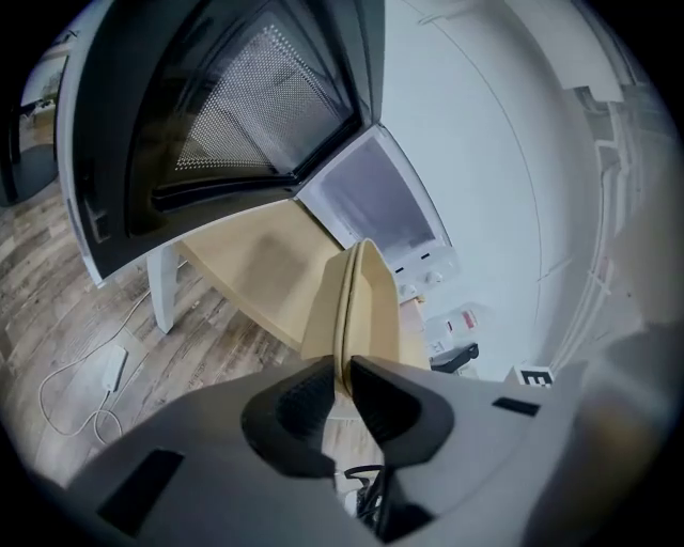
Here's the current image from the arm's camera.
What distance separates pixel (397, 202) from the camera? -> around 36.1 centimetres
Which one is farther, camera-wise: pixel (238, 330) or pixel (407, 244)? -> pixel (238, 330)
Would pixel (223, 191) be farther from the viewpoint than pixel (454, 312)? Reply YES or NO. -> NO
what's the real distance pixel (200, 327) to pixel (454, 312) -> around 225.3 centimetres
How far does the camera sit from pixel (200, 327)? -> around 66.0 centimetres
